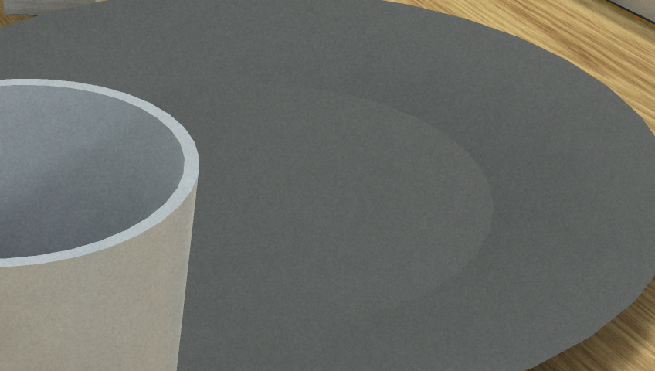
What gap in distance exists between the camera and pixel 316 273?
539 millimetres

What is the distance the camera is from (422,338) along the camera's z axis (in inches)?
19.70

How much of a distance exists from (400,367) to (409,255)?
69 mm

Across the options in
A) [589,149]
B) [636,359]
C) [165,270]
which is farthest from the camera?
[589,149]

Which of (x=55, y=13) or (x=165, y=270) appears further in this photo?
(x=55, y=13)

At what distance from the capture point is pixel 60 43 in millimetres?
645

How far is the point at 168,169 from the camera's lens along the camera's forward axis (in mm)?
398

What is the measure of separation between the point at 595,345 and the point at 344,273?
7.4 centimetres

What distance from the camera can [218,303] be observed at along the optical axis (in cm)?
52.5

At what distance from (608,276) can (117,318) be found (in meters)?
0.197

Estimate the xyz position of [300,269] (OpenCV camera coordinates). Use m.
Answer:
(-0.008, 0.024, 0.541)

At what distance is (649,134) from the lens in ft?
1.947

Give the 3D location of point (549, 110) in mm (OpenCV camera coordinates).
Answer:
(72, -24, 612)

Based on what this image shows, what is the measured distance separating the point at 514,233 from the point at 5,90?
0.195 metres

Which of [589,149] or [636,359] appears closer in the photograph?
[636,359]

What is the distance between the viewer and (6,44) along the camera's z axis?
25.23 inches

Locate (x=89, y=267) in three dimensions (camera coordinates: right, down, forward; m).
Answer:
(-0.045, 0.015, 0.355)

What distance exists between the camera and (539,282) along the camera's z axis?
1.722ft

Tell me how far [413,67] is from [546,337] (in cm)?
16.8

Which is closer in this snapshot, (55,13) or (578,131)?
(578,131)

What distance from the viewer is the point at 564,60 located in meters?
0.637

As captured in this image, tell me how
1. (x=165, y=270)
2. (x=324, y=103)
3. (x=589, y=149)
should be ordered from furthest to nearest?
(x=324, y=103), (x=589, y=149), (x=165, y=270)

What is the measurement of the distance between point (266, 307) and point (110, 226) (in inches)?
4.37
